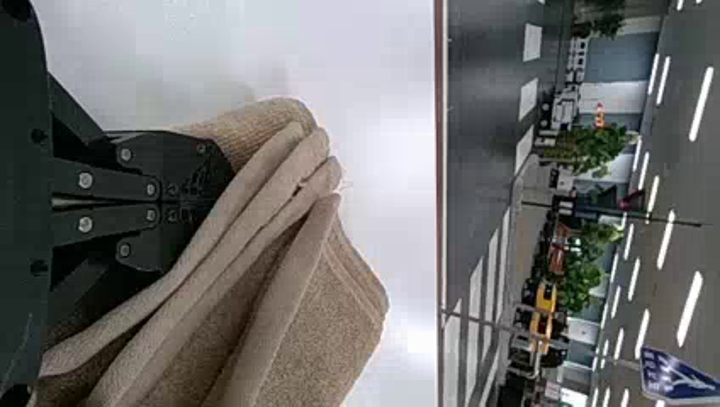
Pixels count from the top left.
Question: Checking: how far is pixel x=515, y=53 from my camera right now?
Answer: The camera is 5134 mm from pixel x=515, y=53.

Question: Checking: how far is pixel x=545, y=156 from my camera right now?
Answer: The camera is 7893 mm from pixel x=545, y=156.

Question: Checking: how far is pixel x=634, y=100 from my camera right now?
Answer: The camera is 11288 mm from pixel x=634, y=100.

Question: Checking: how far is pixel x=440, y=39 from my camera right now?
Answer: The camera is 2715 mm from pixel x=440, y=39.

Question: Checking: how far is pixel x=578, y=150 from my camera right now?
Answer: The camera is 7879 mm from pixel x=578, y=150.

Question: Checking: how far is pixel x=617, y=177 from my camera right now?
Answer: The camera is 11454 mm from pixel x=617, y=177.

